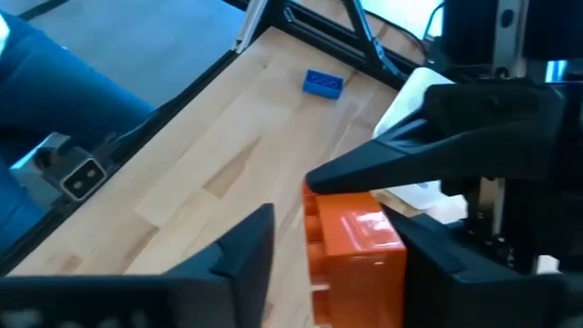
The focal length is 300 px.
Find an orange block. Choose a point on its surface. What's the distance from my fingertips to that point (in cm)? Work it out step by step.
Where the fingertips would meet: at (326, 215), depth ≈ 10.9 cm
Orange block: at (357, 251), depth ≈ 7.5 cm
Ahead = object depth - fingertip depth = 7.5 - 10.9 = -3.4 cm
Right of the fingertips ≈ 0.5 cm
Down from the fingertips ≈ 0.4 cm
Total distance = √(ahead² + right² + down²) = √((-3.4)² + 0.5² + 0.4²) = 3.5 cm
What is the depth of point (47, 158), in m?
0.319
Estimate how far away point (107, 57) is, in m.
1.362
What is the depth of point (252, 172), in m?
0.415
